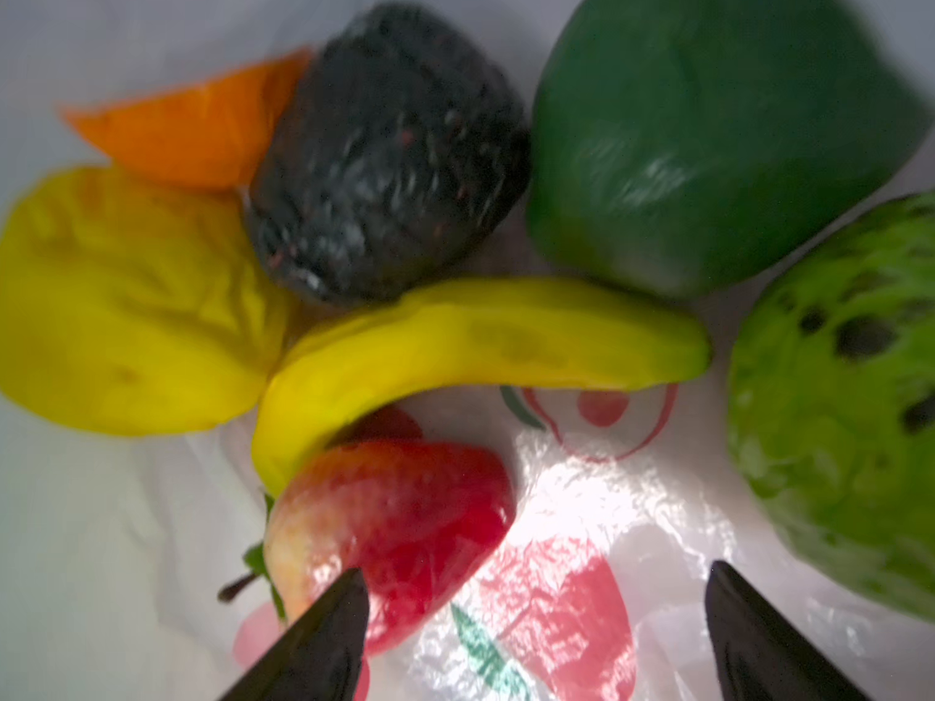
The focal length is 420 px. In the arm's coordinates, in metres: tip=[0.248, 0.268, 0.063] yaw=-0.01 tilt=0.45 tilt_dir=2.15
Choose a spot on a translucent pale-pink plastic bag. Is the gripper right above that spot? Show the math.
Translucent pale-pink plastic bag: at (569, 492)
Where the gripper would land: (563, 485)
Gap right in the image ~ 0.002 m
Gap up in the image ~ -0.002 m
Image right, in the arm's axes = (cos(yaw), sin(yaw)) = (cos(-0.01), sin(-0.01)) = (1.000, -0.010)
Image up, in the arm's axes = (-sin(yaw), cos(yaw)) = (0.010, 1.000)
Move = gap right * image right + gap up * image up = 0.002 * (1.000, -0.010) + (-0.002) * (0.010, 1.000) = (0.002, -0.002) m
Target = tip + move = (0.248, 0.268) + (0.002, -0.002) = (0.250, 0.266) m
Distance to move = sqrt(0.002**2 + (-0.002)**2) = 0.003 m
Lined up (within 0.02 m)? 0.003 < 0.02, so yes
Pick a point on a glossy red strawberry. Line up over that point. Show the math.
Glossy red strawberry: at (397, 511)
Where the gripper would land: (563, 485)
Gap right in the image ~ -0.039 m
Gap up in the image ~ 0.006 m (measured parallel to the ground, though from here the point appears below the landing spot)
Image right, in the arm's axes = (cos(yaw), sin(yaw)) = (cos(-0.01), sin(-0.01)) = (1.000, -0.010)
Image up, in the arm's axes = (-sin(yaw), cos(yaw)) = (0.010, 1.000)
Move = gap right * image right + gap up * image up = -0.039 * (1.000, -0.010) + 0.006 * (0.010, 1.000) = (-0.039, 0.006) m
Target = tip + move = (0.248, 0.268) + (-0.039, 0.006) = (0.209, 0.274) m
Distance to move = sqrt((-0.039)**2 + 0.006**2) = 0.039 m
Lined up to begin with (within 0.02 m)? 0.039 >= 0.02, so no
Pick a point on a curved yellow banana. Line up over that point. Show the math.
Curved yellow banana: at (472, 344)
Where the gripper would land: (563, 485)
Gap right in the image ~ -0.017 m
Gap up in the image ~ 0.048 m
Image right, in the arm's axes = (cos(yaw), sin(yaw)) = (cos(-0.01), sin(-0.01)) = (1.000, -0.010)
Image up, in the arm's axes = (-sin(yaw), cos(yaw)) = (0.010, 1.000)
Move = gap right * image right + gap up * image up = -0.017 * (1.000, -0.010) + 0.048 * (0.010, 1.000) = (-0.017, 0.048) m
Target = tip + move = (0.248, 0.268) + (-0.017, 0.048) = (0.231, 0.316) m
Distance to move = sqrt((-0.017)**2 + 0.048**2) = 0.051 m
Lined up to begin with (within 0.02 m)? 0.051 >= 0.02, so no
